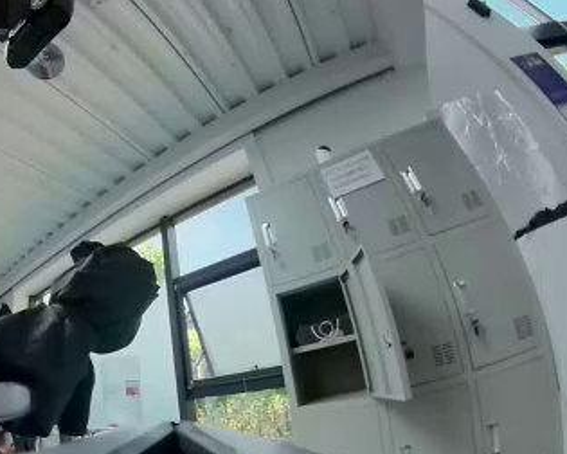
- the spot at pixel column 265, row 208 depth (from camera): 1.2 m.
- dist the spot at pixel column 72, row 186 to the spot at pixel column 243, row 184: 1.5 m.
- line length the spot at pixel column 207, row 276 to the spot at pixel column 310, row 139: 1.2 m.
